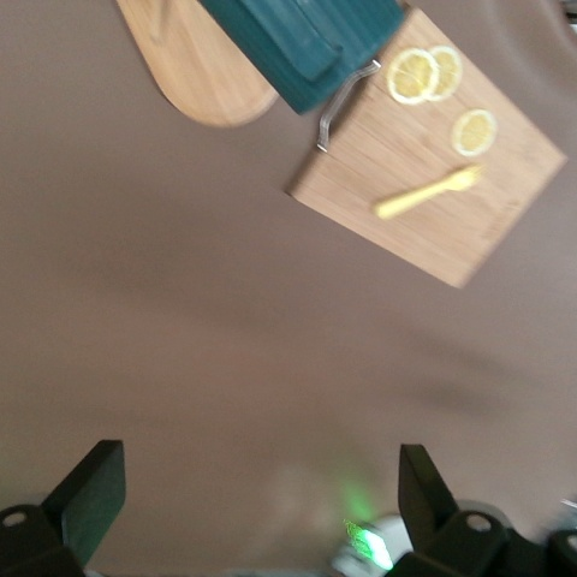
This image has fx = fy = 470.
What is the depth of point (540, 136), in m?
0.63
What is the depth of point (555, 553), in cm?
9.6
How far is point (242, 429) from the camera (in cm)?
77.1
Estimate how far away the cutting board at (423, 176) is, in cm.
56.8
